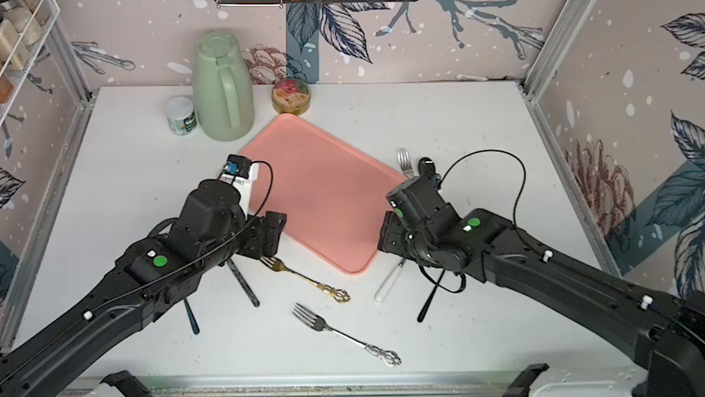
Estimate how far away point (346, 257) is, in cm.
92.3
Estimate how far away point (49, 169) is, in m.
1.130
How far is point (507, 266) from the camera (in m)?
0.547
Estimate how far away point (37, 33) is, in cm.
87.5
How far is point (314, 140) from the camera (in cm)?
113.4
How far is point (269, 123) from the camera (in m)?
1.159
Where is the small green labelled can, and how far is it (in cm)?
(182, 118), 110.7 cm
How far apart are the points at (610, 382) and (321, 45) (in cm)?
88.7
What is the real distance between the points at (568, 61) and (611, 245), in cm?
44.3
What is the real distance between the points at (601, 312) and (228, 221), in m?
0.414
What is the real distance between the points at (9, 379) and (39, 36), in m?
0.642
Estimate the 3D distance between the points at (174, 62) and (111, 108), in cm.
20.2
